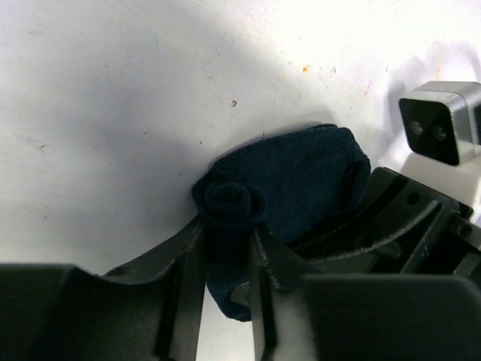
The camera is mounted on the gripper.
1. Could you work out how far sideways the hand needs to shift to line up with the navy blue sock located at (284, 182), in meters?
0.030 meters to the right
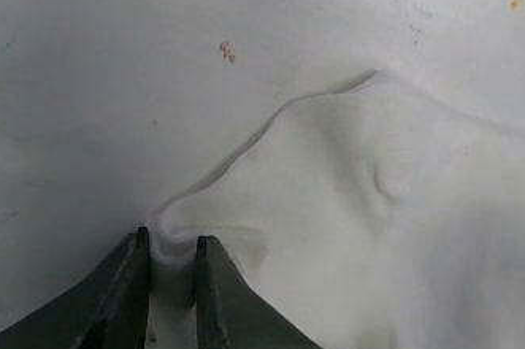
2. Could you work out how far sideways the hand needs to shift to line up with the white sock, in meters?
0.074 meters to the right
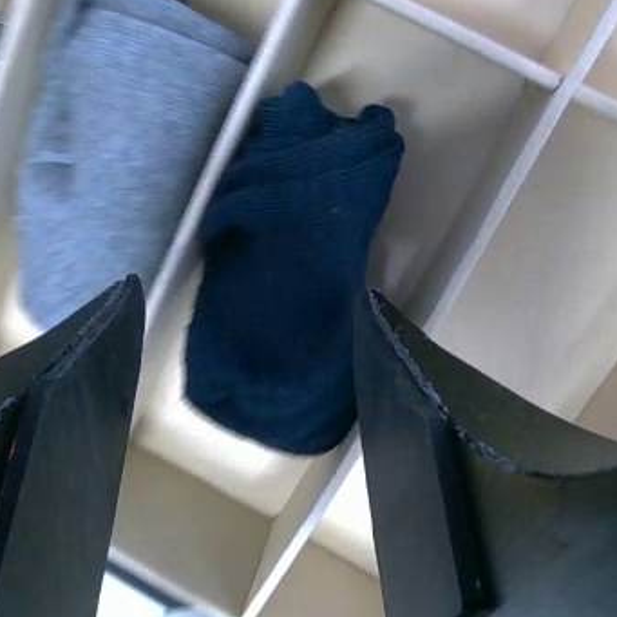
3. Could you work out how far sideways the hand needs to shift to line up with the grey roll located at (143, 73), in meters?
0.024 meters to the left
